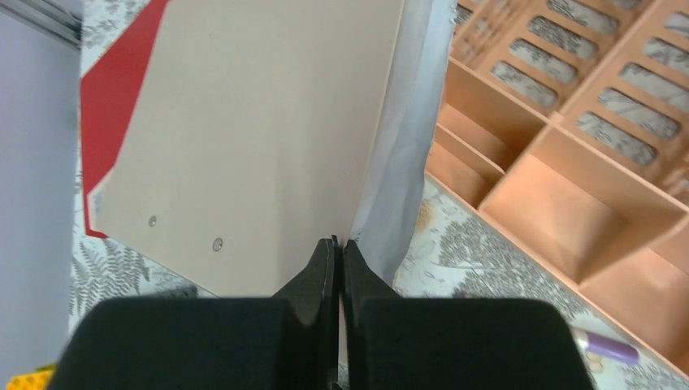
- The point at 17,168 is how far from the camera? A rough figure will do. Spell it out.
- Forty-three centimetres.
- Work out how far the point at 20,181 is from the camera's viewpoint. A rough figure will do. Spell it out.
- Forty-three centimetres.
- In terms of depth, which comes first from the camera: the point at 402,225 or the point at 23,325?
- The point at 402,225.
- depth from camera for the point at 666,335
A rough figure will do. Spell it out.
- Twenty-four centimetres.
